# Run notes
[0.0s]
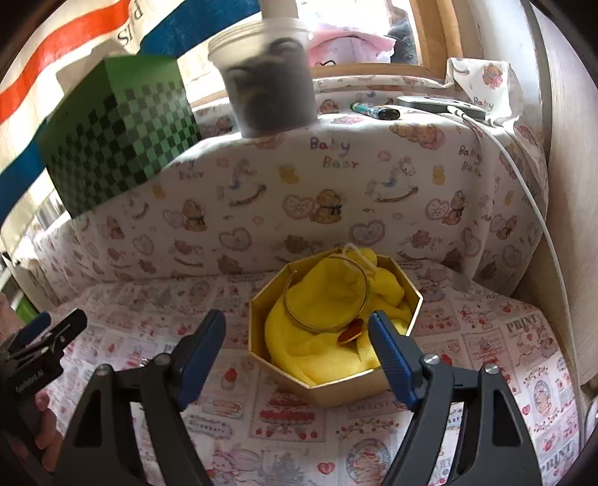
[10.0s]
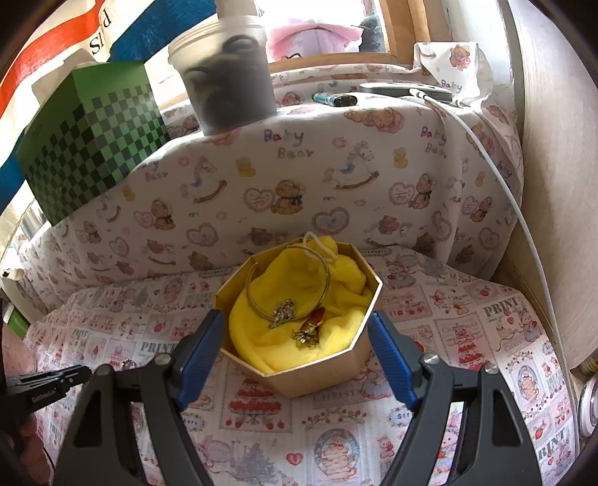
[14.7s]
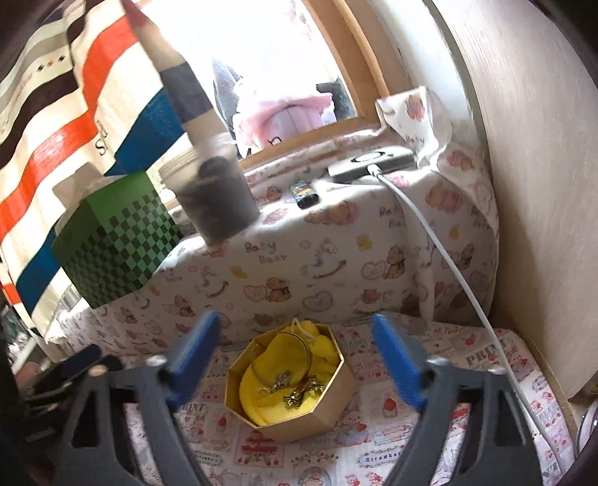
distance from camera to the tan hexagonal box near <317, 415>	5.4 in
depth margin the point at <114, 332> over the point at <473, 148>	5.9 in
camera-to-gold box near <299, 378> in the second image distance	4.6 in
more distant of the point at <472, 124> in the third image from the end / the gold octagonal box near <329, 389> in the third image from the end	the point at <472, 124> in the third image from the end
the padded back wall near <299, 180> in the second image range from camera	7.4 in
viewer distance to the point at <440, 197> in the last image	7.2 in
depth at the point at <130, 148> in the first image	5.6 in
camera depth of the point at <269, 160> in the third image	12.8 in
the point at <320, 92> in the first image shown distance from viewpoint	8.7 in
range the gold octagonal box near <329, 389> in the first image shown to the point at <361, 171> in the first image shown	6.2 in
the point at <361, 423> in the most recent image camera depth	5.9 in
